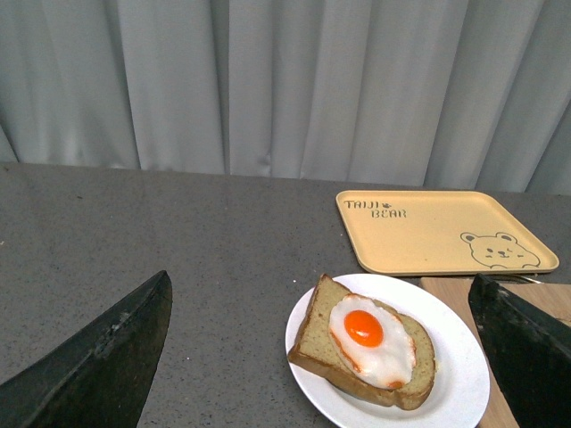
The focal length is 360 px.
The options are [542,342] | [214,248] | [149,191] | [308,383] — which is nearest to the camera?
[542,342]

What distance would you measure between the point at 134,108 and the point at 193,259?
34.6 cm

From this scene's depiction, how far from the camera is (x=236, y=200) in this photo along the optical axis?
26.06 inches

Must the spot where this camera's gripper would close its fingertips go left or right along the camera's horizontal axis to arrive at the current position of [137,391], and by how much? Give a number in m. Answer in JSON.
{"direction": "left", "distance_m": 0.044}

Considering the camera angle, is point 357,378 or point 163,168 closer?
point 357,378

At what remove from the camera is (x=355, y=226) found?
602 mm

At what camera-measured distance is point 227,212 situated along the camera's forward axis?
24.53 inches

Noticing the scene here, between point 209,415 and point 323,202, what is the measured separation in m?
0.43

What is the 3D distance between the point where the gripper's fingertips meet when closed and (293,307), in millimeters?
352

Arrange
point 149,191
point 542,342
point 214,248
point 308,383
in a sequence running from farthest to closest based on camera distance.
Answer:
point 149,191
point 214,248
point 308,383
point 542,342

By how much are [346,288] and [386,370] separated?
0.343ft

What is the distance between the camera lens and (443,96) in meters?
0.64

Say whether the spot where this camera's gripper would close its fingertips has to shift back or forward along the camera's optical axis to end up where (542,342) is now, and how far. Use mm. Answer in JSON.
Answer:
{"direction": "back", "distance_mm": 29}

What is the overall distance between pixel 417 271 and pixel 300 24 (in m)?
0.43

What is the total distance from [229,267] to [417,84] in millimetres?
455

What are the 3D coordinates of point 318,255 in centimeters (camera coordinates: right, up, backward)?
(4.9, -5.4, -53.3)

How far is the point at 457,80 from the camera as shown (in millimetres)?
638

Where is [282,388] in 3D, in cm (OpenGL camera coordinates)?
(-0.3, -16.7, -35.0)

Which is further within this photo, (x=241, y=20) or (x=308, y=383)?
(x=241, y=20)

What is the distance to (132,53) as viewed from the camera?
2.009 ft

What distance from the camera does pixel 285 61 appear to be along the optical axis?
61.5 centimetres

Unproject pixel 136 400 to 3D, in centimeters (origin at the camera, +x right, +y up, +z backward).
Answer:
(-3.4, -4.1, -8.1)

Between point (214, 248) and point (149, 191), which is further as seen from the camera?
point (149, 191)

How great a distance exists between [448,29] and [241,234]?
47.5cm

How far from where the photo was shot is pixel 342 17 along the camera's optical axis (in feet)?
1.86

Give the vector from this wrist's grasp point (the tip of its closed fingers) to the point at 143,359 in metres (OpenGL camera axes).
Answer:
(-0.043, -0.014, 0.020)

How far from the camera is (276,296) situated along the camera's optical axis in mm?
455
